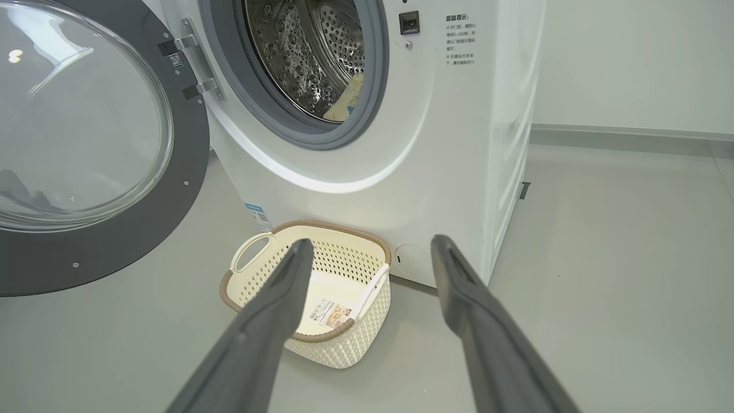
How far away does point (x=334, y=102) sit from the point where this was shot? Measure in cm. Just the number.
63.0
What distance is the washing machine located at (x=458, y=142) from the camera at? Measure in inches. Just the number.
13.4
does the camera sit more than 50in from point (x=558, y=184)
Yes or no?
no
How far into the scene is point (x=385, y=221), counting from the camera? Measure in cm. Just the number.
49.8
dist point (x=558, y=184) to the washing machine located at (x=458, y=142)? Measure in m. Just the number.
0.566
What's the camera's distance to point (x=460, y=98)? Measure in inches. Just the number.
12.1
